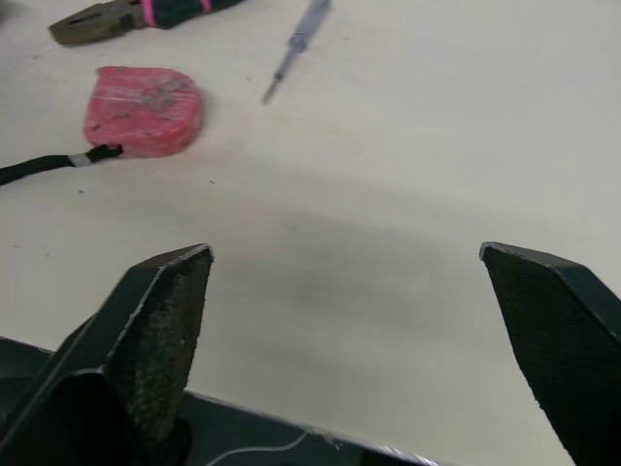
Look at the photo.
Q: Compute the depth of pixel (602, 394) in camera coordinates. Give it in millimetres. Reply in plain English.
A: I'd say 61 mm.
Q: At what distance from the camera does pixel (394, 436) appear (millimetres)? Reply in plain English.
A: Roughly 138 mm from the viewpoint.
Q: Looking at this photo, what's the depth of pixel (333, 26) (millimetres)? Reply in plain English.
A: I'd say 284 mm.
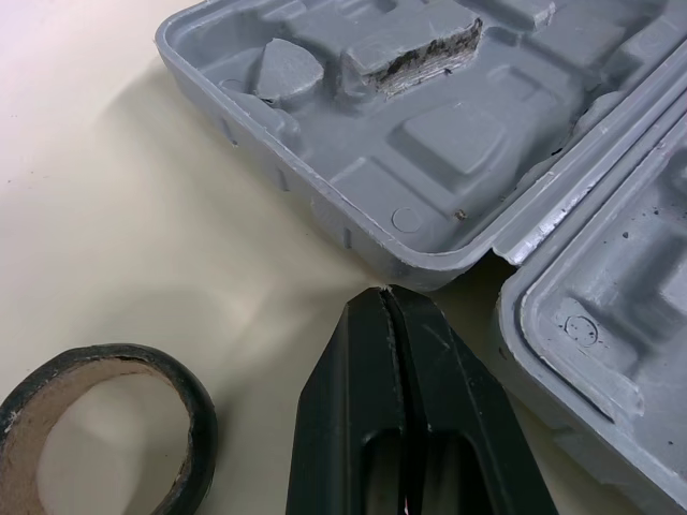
Q: Compute the depth of pixel (128, 368) in camera coordinates. Give it in millimetres. Reply in plain English.
A: I'd say 85 mm.
Q: At what distance from the camera does pixel (59, 294) appear (millimetres)? Reply in plain English.
A: Roughly 99 mm from the viewpoint.
Q: Looking at this photo, what's the depth of pixel (70, 292) (millimetres)? Reply in plain English.
A: I'd say 99 mm.
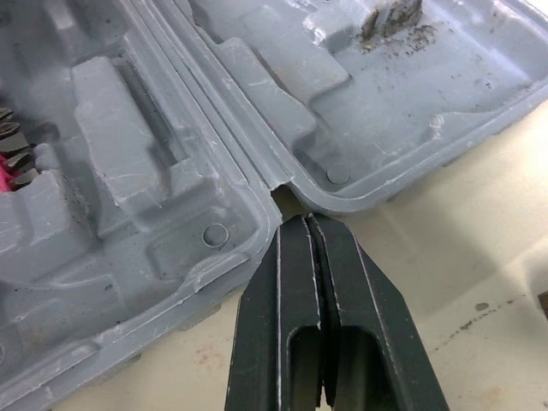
Q: Compute the depth of pixel (514, 187) in camera coordinates. Give it in millimetres. Reply in plain English.
A: I'd say 117 mm.
Q: At what distance from the camera does pixel (190, 242) appear (millimetres)? Reply in plain English.
A: Roughly 109 mm from the viewpoint.
Q: Looking at this photo, what's the depth of pixel (498, 362) (millimetres)? Reply in plain English.
A: I'd say 98 mm.
